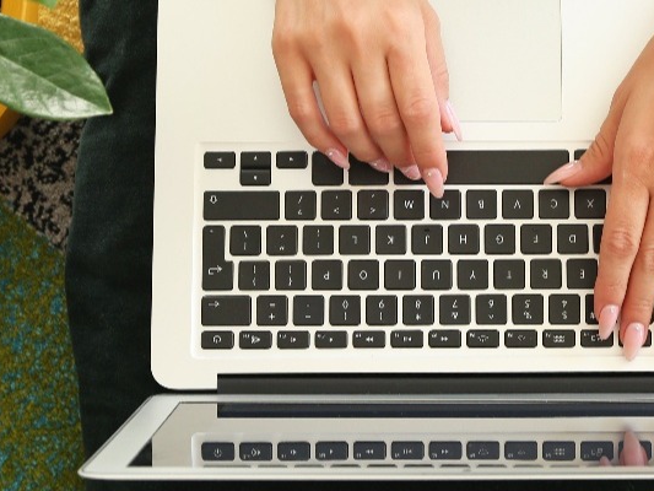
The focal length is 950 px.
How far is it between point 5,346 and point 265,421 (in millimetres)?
522

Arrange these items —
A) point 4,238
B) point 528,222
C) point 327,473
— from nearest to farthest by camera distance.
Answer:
point 327,473
point 528,222
point 4,238

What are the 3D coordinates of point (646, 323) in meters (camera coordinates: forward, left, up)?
(0.56, -0.20, -0.05)

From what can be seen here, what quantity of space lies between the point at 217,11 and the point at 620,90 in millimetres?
262

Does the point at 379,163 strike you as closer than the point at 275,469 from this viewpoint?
No

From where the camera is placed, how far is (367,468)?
50cm

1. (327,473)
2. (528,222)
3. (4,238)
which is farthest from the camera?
(4,238)

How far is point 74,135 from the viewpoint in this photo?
101 cm

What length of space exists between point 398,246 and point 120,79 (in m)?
0.23

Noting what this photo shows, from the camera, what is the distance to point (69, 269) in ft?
2.19

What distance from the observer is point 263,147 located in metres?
0.61

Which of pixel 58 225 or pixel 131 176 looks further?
pixel 58 225

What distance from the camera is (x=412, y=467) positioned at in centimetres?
50

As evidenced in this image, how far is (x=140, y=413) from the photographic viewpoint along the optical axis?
1.90ft

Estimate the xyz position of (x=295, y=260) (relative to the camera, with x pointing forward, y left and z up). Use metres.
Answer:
(0.60, 0.02, -0.01)

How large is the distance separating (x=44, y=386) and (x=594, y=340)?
2.04ft

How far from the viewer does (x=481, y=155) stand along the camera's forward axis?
0.59 m

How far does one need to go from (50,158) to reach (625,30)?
2.06 ft

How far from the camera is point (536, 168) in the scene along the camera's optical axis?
586mm

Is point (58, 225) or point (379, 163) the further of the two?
point (58, 225)

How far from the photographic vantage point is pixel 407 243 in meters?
0.59

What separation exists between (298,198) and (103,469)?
204 millimetres

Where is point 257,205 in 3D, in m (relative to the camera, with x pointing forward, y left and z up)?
(0.61, 0.04, 0.03)
